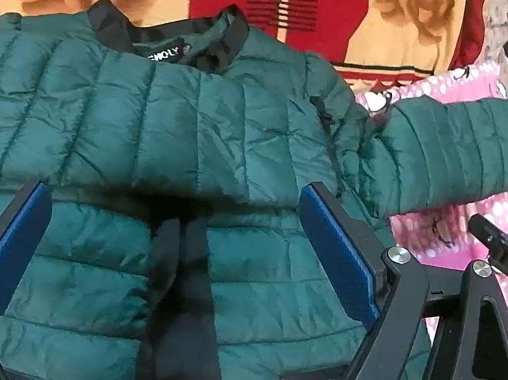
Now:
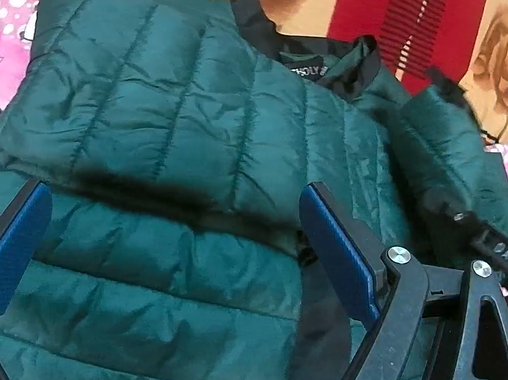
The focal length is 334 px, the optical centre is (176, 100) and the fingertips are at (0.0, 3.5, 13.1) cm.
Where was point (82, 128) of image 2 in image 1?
out of view
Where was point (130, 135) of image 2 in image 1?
out of view
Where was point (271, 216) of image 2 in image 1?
[100, 184]
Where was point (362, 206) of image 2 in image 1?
[217, 166]
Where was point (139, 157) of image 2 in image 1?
out of view
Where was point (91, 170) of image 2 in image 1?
out of view
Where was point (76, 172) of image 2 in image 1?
out of view
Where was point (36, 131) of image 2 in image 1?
out of view
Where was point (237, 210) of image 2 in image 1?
[69, 182]
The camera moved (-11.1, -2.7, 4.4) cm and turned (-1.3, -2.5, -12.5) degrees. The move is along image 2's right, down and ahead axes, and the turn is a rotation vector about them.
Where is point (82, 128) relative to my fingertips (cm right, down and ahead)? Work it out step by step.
Match in image 1: out of view, so can't triangulate
Depth by eye ≈ 18.5 cm
Right of the camera ≈ -5.4 cm
Down from the camera ≈ 1.6 cm
Offset = (right, down, depth) - fingertips = (-5.4, 1.6, 18.5) - (0.0, 3.5, 13.1) = (-5.4, -1.9, 5.4) cm
Would closing now pinch that exact spot? no
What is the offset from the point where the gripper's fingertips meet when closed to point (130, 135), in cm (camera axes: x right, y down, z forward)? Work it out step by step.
Match in image 1: out of view, so can't triangulate
Depth by eye ≈ 19.0 cm
Right of the camera = (x - centre x) × depth / focal length = (130 - 176) × 19.0 / 334 = -2.6 cm
Down from the camera = (y - centre y) × depth / focal length = (135 - 100) × 19.0 / 334 = 2.0 cm
Offset = (right, down, depth) - fingertips = (-2.6, 2.0, 19.0) - (0.0, 3.5, 13.1) = (-2.6, -1.5, 5.9) cm
Would closing now pinch that exact spot? no
